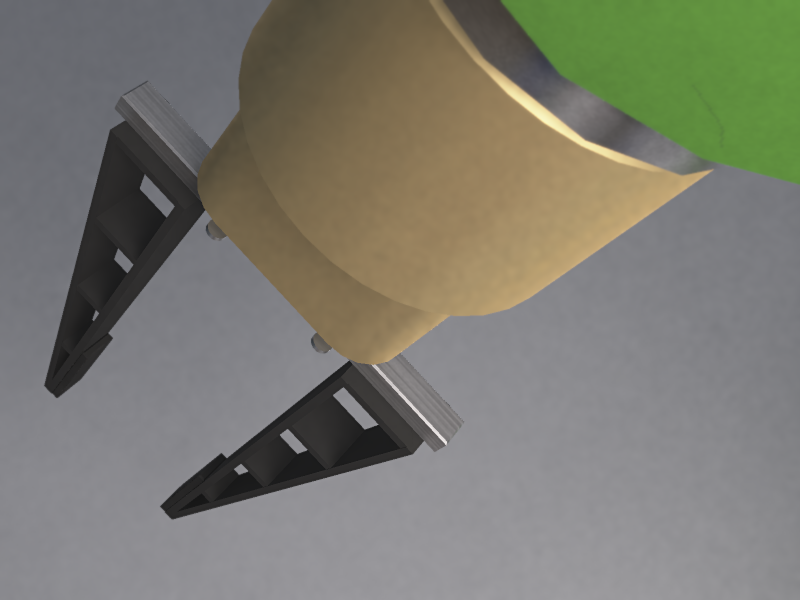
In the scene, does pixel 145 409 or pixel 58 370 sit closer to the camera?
pixel 58 370

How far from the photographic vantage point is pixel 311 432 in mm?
269

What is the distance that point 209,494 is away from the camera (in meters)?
0.315

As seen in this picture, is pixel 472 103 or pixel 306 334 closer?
pixel 472 103

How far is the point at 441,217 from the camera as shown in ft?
0.535

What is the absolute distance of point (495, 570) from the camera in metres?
0.451

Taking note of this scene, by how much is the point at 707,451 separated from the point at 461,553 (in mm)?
118

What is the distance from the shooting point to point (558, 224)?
0.533 feet

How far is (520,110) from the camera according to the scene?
0.143 m

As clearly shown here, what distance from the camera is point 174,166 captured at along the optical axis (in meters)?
0.241

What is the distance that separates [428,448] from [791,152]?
0.353m

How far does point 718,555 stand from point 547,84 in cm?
36.4

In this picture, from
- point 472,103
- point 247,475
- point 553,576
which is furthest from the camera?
point 553,576

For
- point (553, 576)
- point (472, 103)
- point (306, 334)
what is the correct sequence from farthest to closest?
point (306, 334) > point (553, 576) > point (472, 103)

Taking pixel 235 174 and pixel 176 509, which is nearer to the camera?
pixel 235 174

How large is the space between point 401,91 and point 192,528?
0.345 metres

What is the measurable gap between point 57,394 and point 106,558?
146mm

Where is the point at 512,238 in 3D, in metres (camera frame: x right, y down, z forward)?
(0.017, -0.010, 0.165)

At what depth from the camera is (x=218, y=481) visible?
1.043 feet

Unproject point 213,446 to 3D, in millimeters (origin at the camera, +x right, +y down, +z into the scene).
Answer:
(-83, 65, 472)

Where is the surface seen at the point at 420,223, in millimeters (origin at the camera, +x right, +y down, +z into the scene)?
(3, -12, 165)

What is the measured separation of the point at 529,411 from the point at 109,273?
0.779 ft

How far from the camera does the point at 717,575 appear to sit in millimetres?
450
